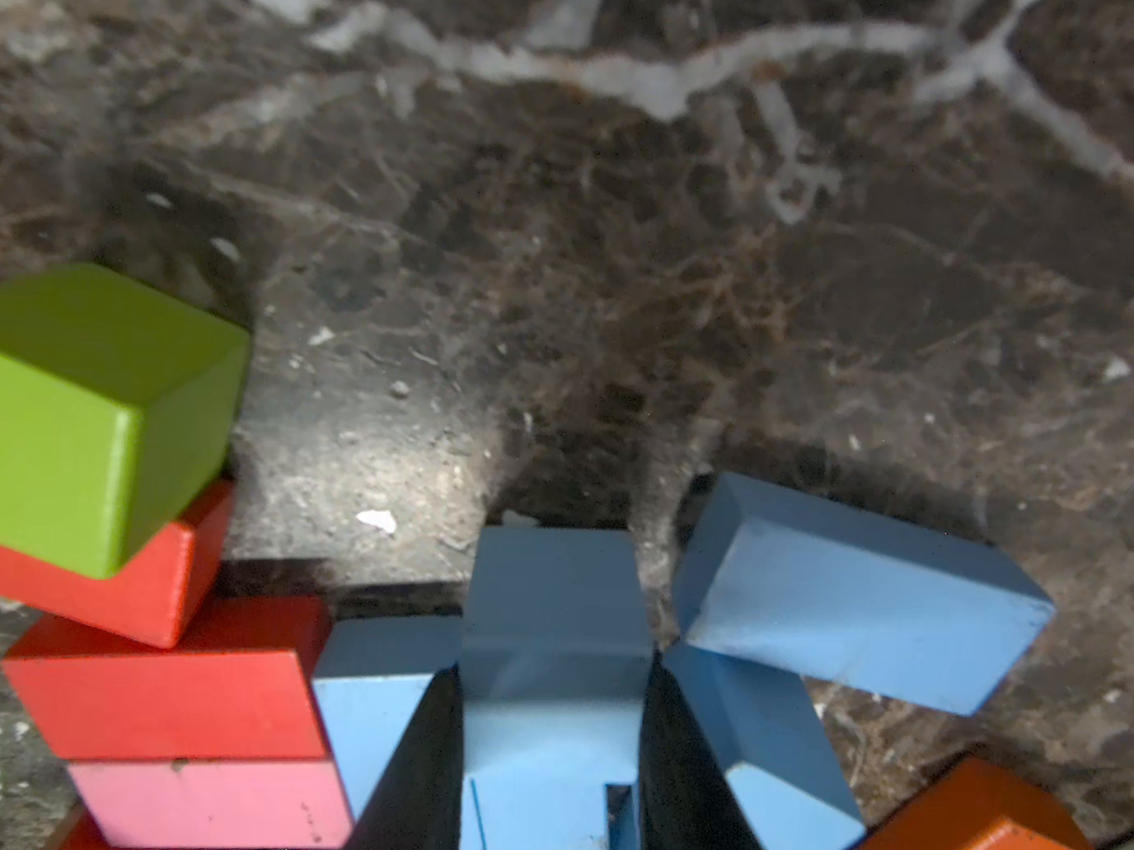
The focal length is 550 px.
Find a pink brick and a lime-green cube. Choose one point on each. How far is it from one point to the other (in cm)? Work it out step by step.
Pink brick: pixel (161, 804), depth ≈ 12.5 cm
Lime-green cube: pixel (72, 378), depth ≈ 7.2 cm
Difference across the image ≈ 9.4 cm
Depth difference = 12.5 - 7.2 = 5.3 cm
Distance = √(difference across the image² + depth difference²) = √(9.4² + 5.3²) = 10.8 cm
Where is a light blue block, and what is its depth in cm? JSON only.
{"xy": [381, 660], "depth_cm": 11.2}
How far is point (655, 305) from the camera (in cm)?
9.6
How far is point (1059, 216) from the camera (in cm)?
8.9
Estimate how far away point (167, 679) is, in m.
0.111
